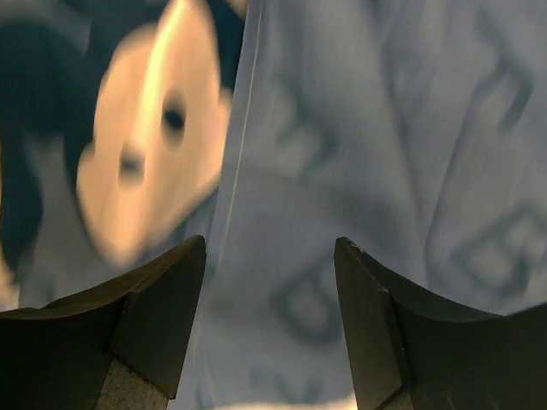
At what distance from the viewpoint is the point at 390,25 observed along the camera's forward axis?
0.584 ft

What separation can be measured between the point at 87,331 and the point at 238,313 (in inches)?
6.59

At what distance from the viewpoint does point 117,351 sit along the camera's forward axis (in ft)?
0.237

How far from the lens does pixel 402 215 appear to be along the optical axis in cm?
19.8

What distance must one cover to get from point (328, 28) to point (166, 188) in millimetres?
125

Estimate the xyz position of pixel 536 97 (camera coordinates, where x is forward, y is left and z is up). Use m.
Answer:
(0.185, -0.148, 0.061)

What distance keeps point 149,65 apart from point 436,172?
17.1cm

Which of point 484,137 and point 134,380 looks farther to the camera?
point 484,137

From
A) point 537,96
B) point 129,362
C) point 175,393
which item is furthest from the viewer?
point 537,96

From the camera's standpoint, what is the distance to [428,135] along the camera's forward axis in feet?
0.626

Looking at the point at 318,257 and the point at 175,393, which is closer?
the point at 175,393

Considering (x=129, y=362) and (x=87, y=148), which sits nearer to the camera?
(x=129, y=362)

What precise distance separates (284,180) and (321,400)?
15.9 centimetres

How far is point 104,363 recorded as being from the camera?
67 mm

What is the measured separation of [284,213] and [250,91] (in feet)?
0.238

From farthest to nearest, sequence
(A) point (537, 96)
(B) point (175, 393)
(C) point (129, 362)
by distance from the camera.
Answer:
(A) point (537, 96) → (B) point (175, 393) → (C) point (129, 362)

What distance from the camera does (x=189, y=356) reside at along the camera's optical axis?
23.0 centimetres

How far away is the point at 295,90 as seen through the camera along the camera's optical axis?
0.188 meters

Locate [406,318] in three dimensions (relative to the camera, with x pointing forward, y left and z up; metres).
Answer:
(0.063, -0.025, -0.022)

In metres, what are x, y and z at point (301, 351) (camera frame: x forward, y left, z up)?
(0.229, -0.019, -0.099)

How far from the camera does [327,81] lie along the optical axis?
0.187m

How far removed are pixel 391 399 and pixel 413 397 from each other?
0.037 ft

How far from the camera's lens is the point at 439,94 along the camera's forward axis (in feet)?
0.610
